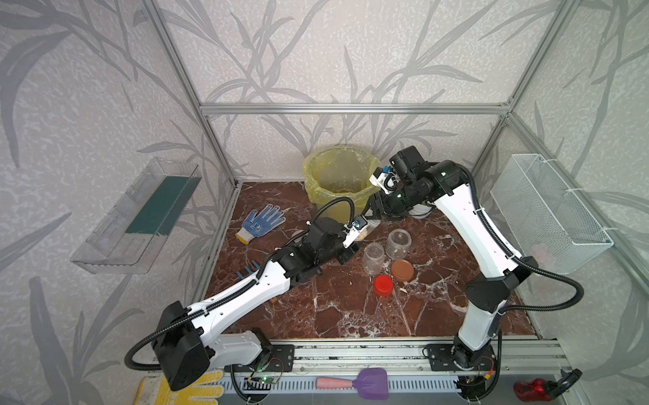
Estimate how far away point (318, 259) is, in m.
0.59
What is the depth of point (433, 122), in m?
1.04
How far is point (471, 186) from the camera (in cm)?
48.7
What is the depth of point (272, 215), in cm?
109.7
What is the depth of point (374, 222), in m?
0.68
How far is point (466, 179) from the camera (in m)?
0.50
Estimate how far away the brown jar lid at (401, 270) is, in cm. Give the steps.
Physical size ≈ 8.7 cm
Opposite edges: (392, 262), (410, 279)
Apparent size = √((410 − 392)² + (279 − 262)²) = 25 px
Focal length ≈ 250 px
Depth = focal length × physical size ÷ apparent size = 250 × 8.7 ÷ 25 = 87.0 cm
